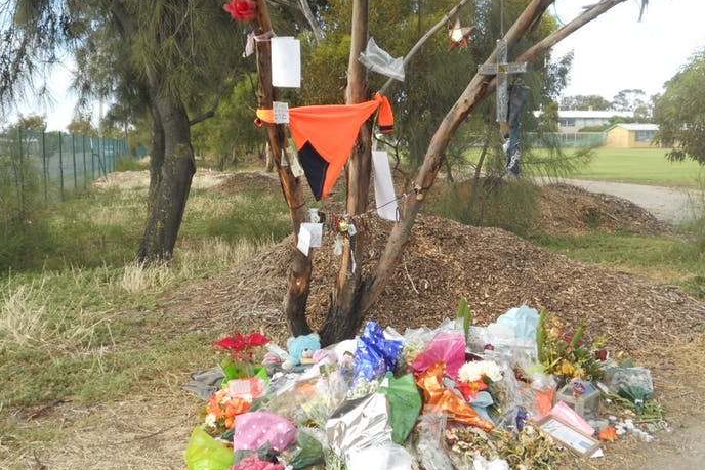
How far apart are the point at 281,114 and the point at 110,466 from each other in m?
2.04

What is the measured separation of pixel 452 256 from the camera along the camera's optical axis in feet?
19.0

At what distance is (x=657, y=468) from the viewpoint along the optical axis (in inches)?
128

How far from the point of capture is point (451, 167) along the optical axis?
33.8 feet

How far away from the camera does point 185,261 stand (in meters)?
7.67

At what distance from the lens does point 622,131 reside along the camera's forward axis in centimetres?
6874

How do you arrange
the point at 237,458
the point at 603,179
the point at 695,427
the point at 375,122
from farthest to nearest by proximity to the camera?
the point at 603,179 → the point at 375,122 → the point at 695,427 → the point at 237,458

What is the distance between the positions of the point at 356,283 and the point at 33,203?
517 centimetres

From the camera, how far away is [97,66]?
8.99 meters

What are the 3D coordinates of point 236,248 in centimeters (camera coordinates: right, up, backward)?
(-142, -16, -813)

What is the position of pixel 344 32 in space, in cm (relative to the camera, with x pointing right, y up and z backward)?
(-10, 275, -900)

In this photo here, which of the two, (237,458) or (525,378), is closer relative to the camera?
(237,458)

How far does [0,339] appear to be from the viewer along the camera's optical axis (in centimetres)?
490

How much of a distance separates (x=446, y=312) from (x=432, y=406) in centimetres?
201

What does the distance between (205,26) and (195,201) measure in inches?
360

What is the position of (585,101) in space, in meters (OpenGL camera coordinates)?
(26.94, 15.39, -76.29)

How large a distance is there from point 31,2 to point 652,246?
8485mm

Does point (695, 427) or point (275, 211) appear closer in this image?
point (695, 427)

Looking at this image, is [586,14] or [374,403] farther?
[586,14]

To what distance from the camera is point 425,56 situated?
8.90 meters

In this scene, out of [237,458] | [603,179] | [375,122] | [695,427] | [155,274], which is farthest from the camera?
[603,179]

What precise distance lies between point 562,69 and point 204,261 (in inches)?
360

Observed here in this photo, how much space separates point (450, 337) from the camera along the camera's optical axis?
12.0ft
